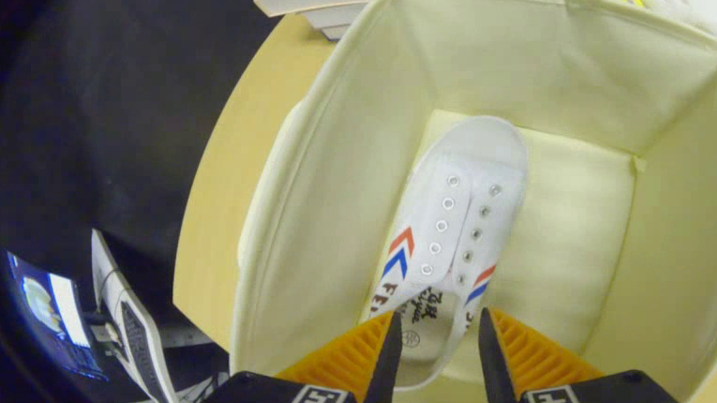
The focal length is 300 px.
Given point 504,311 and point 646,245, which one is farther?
point 504,311

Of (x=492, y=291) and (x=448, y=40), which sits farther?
(x=492, y=291)

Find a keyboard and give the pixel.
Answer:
(136, 334)

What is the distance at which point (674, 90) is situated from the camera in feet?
0.279

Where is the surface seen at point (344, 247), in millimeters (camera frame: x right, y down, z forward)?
(-9, 30, 172)

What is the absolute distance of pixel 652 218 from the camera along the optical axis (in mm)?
125

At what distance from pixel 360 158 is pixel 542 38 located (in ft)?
0.411

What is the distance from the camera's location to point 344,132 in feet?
0.465

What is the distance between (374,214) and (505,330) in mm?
113

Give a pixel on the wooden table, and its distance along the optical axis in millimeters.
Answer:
[220, 193], 315 millimeters

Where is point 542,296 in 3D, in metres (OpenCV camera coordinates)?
(0.127, 0.083, 0.179)

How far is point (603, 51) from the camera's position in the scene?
98 mm

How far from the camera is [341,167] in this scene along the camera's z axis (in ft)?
0.489

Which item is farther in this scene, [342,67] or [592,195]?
[592,195]

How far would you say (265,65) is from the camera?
346 mm

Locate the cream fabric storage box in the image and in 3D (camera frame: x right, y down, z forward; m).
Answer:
[323,156], at (-0.016, -0.023, 0.134)

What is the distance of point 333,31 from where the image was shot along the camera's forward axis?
11.59 inches

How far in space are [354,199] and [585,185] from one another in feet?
0.568

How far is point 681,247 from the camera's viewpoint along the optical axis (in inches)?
3.33

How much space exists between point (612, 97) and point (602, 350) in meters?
0.199
